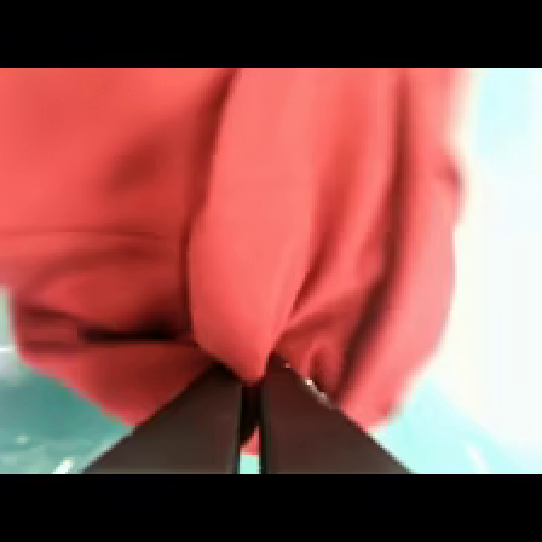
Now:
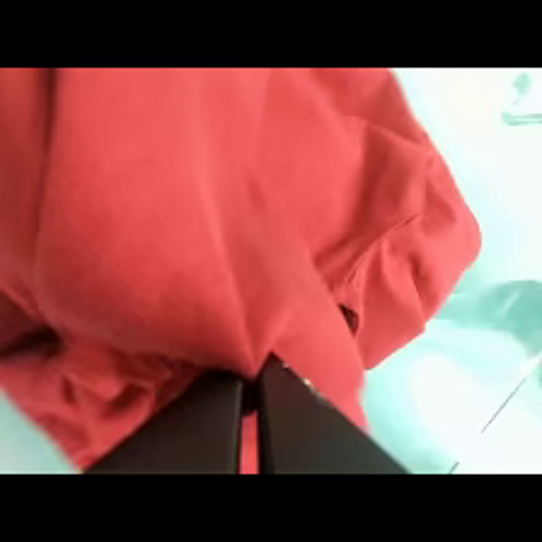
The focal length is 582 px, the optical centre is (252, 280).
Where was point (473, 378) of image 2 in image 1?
out of view
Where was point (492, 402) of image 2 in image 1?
out of view
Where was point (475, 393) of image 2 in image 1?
out of view
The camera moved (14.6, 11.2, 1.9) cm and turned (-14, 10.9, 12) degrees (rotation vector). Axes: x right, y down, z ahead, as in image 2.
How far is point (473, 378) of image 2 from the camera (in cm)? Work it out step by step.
Same point in image 1: out of view, so can't triangulate
Depth by eye ~ 50.4 cm
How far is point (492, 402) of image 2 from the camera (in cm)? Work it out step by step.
Same point in image 1: out of view, so can't triangulate
Depth by eye ~ 51.5 cm
